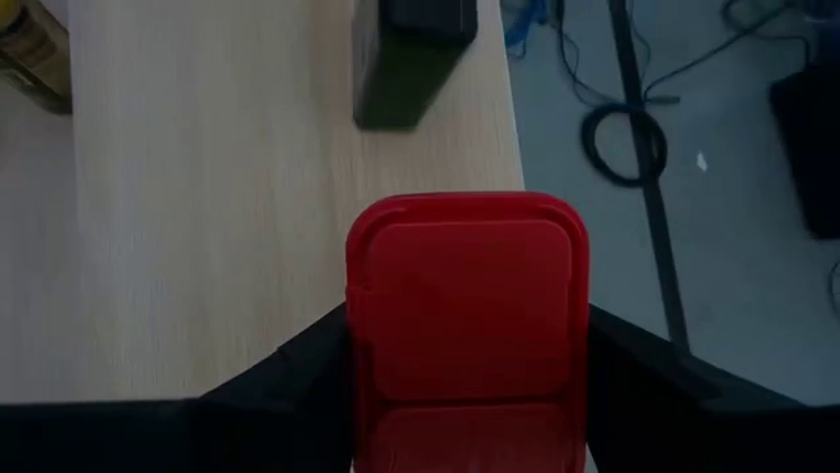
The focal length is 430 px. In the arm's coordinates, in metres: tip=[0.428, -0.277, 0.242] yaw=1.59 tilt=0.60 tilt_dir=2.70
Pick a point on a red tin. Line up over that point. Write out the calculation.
Red tin: pixel (467, 309)
Spot straight below the gripper: (465, 310)
Offset right in the picture: about -0.010 m
Offset up in the picture: about 0.000 m
Picture right, in the arm's axes = (cos(yaw), sin(yaw)) = (cos(1.59), sin(1.59)) = (-0.019, 1.000)
Picture up, in the arm's axes = (-sin(yaw), cos(yaw)) = (-1.000, -0.019)
Move = offset right * picture right + offset up * picture up = -0.010 * (-0.019, 1.000) + 0.000 * (-1.000, -0.019) = (0.000, -0.010) m
Goal = tip + move = (0.428, -0.277) + (0.000, -0.010) = (0.428, -0.287) m
Length of the move = sqrt(0.000^2 + (-0.010)^2) = 0.010 m
Lined up to begin with (within 0.02 m)? 0.010 < 0.02, so yes
